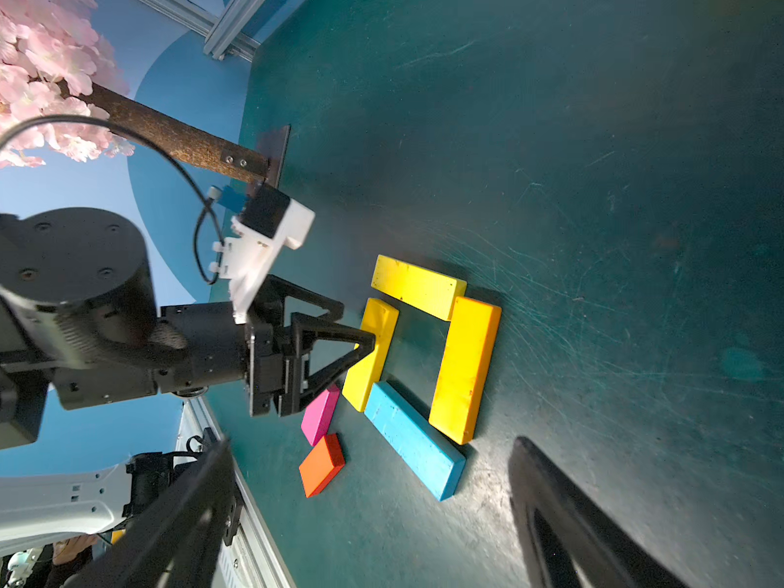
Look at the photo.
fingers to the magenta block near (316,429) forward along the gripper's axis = 18.0 centimetres.
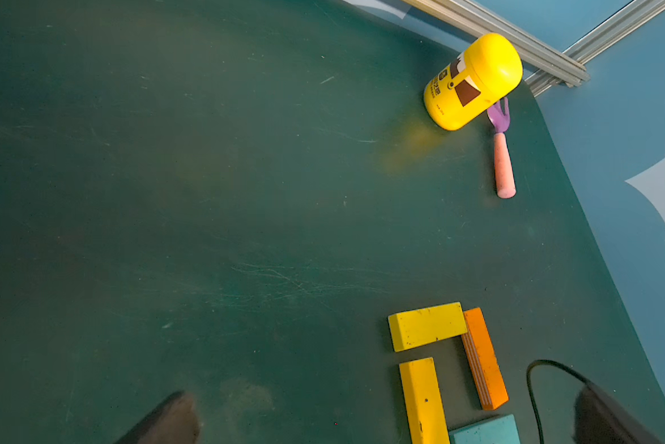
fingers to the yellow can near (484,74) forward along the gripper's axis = 37.0 centimetres.
